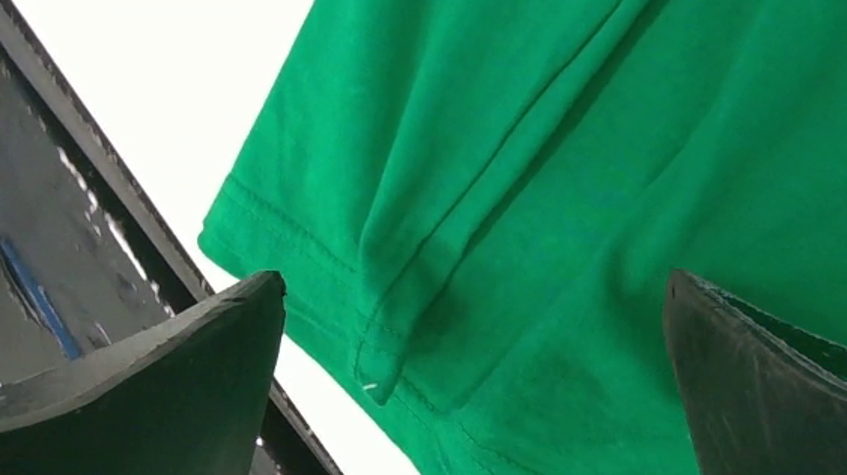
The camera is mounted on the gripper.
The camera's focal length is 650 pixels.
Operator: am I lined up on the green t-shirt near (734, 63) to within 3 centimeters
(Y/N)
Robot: N
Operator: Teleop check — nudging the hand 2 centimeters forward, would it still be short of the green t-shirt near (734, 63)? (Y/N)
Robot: Y
